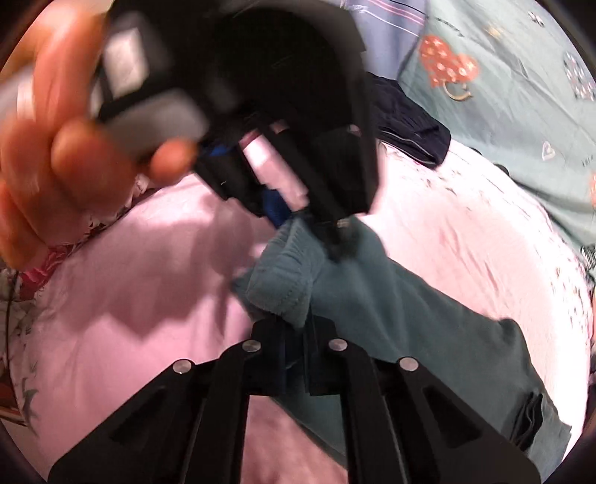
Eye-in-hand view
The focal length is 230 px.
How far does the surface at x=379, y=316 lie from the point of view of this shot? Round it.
around 15 centimetres

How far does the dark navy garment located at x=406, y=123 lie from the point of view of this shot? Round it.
around 35 centimetres

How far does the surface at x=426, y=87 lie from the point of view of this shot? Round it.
around 41 centimetres

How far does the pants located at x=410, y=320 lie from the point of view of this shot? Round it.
around 15 centimetres

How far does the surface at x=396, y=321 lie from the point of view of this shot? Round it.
around 14 centimetres

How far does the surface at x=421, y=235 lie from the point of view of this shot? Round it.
around 23 centimetres

